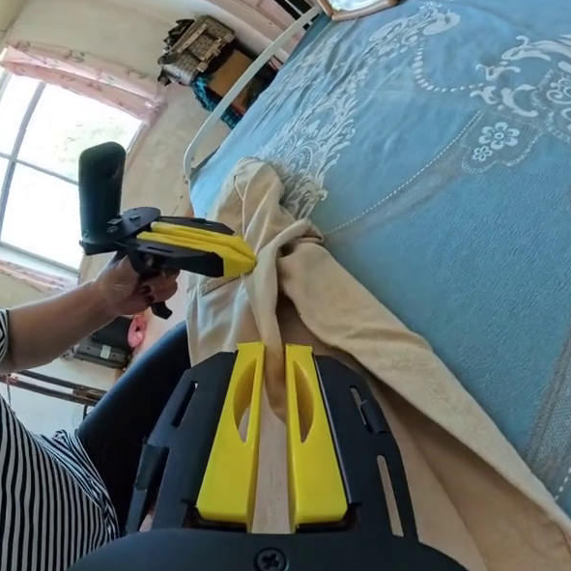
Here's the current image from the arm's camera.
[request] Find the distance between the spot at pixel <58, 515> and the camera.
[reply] About 176 mm.
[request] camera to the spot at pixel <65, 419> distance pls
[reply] The depth is 2305 mm.
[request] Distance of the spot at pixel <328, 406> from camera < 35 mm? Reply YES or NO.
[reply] NO
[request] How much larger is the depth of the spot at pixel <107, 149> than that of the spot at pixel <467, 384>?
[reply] Around 89 mm, I think.
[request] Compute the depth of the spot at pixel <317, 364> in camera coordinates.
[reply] About 103 mm from the camera.
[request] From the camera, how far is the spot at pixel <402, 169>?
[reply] Approximately 228 mm.
